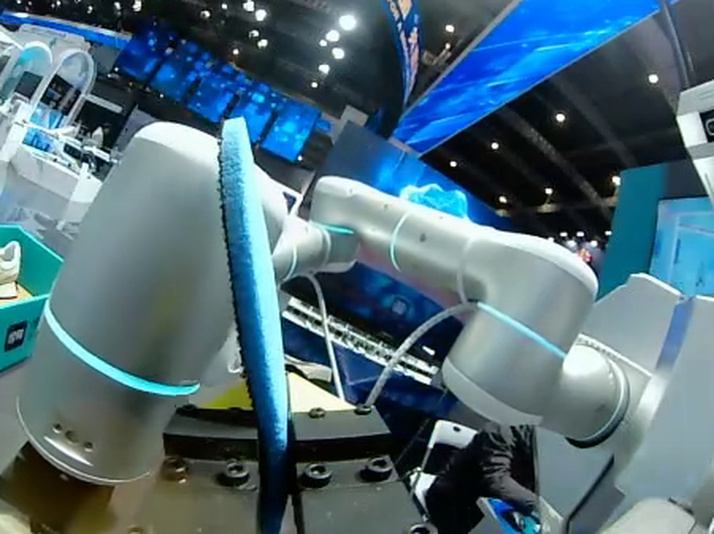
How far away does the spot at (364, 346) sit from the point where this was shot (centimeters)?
Around 245.6 cm
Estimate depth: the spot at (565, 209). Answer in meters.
Around 6.105 m
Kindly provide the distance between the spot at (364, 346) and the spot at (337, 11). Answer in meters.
Around 4.730 m
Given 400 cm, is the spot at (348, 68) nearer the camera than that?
No
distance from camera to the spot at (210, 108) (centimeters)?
Around 585.3 cm
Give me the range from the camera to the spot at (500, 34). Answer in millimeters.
Around 2924 mm
